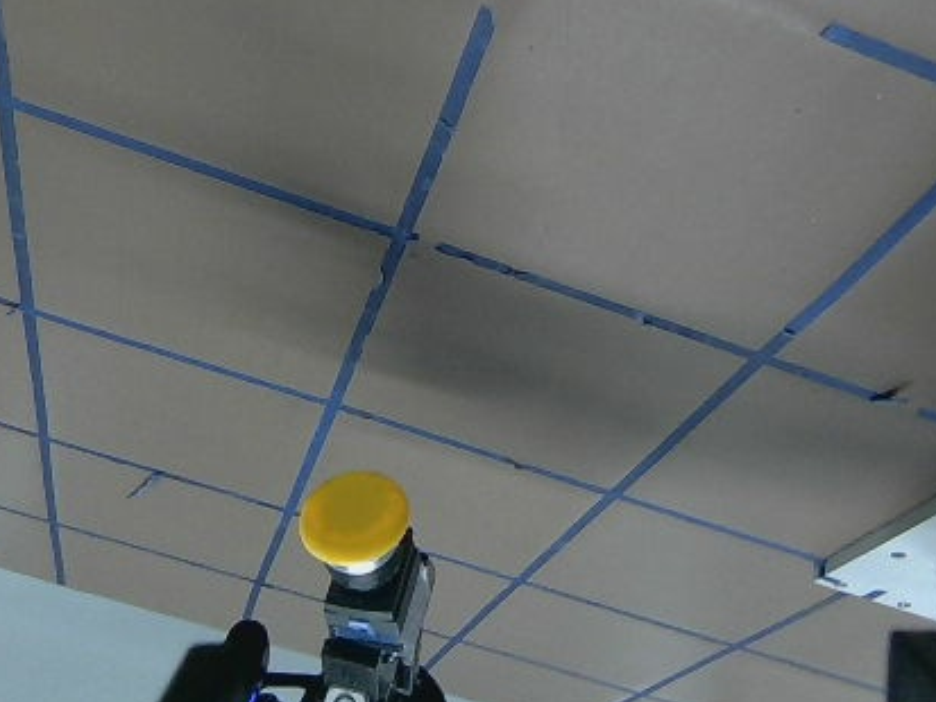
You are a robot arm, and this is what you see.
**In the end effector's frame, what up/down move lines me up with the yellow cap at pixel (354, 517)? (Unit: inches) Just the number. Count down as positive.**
4.2

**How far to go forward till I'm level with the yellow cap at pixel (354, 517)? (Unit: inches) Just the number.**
15.4

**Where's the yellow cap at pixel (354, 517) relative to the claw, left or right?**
left

